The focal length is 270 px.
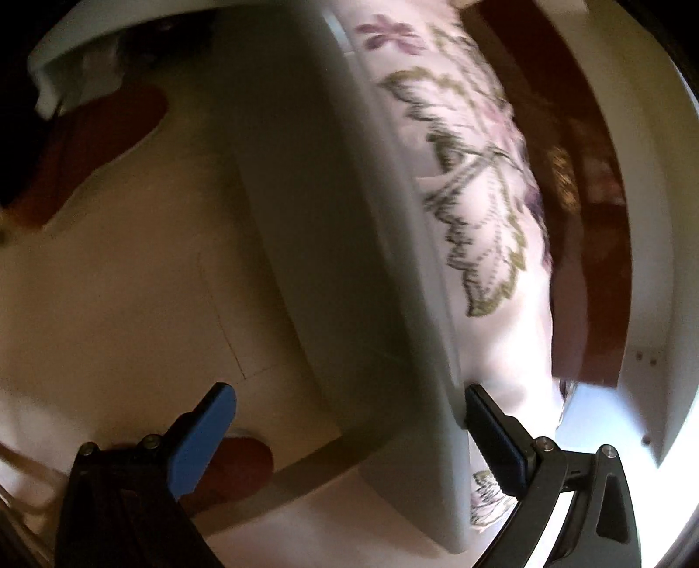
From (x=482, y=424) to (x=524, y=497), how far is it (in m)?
0.041

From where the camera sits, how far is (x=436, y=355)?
0.092 m

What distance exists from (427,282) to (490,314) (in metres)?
0.034

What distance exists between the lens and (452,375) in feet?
0.308

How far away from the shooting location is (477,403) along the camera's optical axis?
9.0 centimetres

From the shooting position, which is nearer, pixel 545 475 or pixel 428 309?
pixel 545 475

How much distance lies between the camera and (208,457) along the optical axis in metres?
0.076

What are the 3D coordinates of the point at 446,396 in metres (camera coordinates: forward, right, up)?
(0.096, 0.039, -0.038)

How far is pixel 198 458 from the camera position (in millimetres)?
69

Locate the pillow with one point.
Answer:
(476, 175)

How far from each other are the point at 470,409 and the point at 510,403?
3.0 cm

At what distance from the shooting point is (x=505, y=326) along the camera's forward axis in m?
0.098

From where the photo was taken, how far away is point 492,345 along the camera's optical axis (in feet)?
0.324

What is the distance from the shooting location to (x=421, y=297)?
8.7 cm

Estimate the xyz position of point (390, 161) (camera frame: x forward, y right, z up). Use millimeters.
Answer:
(78, 14, 45)

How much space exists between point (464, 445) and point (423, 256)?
0.088 meters
